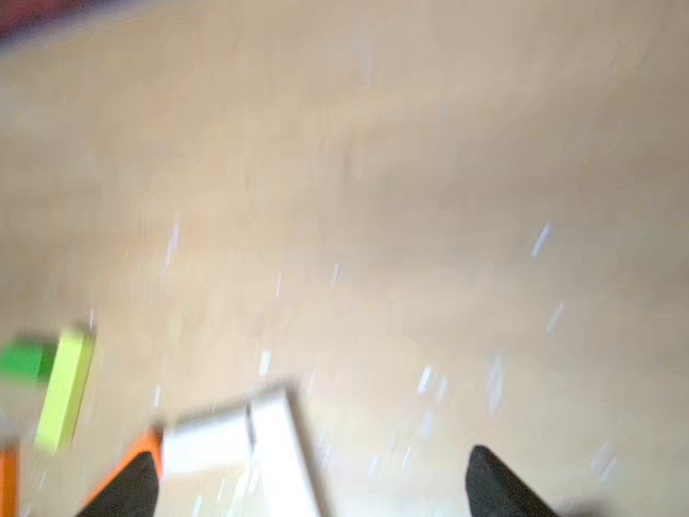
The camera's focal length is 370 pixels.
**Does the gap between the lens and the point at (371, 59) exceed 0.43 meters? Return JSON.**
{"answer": false}

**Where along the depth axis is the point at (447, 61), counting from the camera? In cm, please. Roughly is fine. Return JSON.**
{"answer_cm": 29}

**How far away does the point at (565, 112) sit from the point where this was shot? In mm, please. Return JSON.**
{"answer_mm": 258}

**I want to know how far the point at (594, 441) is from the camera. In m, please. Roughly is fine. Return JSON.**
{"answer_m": 0.22}

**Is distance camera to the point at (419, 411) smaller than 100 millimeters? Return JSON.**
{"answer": false}

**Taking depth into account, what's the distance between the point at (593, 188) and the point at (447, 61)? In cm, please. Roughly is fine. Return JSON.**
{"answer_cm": 13}

